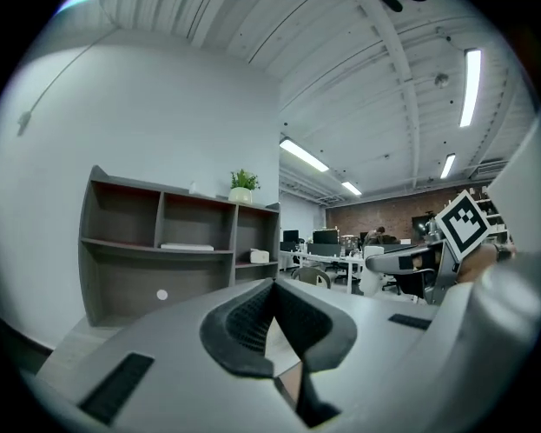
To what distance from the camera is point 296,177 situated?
3.342 metres

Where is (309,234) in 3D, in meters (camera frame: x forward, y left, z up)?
(4.824, -1.481, -0.676)

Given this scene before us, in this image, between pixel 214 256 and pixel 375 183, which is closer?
pixel 214 256

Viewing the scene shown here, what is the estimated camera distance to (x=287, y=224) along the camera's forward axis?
4.280 meters

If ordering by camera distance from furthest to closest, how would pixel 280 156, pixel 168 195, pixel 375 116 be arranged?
pixel 280 156
pixel 375 116
pixel 168 195

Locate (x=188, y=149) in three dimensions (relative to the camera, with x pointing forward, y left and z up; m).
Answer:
(0.549, 0.407, 0.338)

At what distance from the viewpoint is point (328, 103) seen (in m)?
1.352

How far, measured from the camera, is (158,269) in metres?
0.429

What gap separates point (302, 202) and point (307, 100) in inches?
144.59

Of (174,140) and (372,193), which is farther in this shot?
(372,193)

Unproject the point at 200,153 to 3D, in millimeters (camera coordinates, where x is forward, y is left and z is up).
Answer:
(584, 359, 323)

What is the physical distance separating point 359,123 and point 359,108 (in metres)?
0.312

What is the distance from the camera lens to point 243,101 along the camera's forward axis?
77.8 cm

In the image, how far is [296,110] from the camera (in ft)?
5.101

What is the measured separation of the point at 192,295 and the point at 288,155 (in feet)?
9.167

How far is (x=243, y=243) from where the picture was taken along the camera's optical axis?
69.0 cm

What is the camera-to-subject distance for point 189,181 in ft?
1.801

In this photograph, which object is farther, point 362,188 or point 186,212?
point 362,188

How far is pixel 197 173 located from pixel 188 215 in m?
0.209

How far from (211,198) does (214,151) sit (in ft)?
1.045

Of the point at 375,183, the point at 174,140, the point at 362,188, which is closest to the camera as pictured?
the point at 174,140

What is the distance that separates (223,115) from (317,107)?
150.7 centimetres

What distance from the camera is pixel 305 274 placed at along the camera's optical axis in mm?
1749
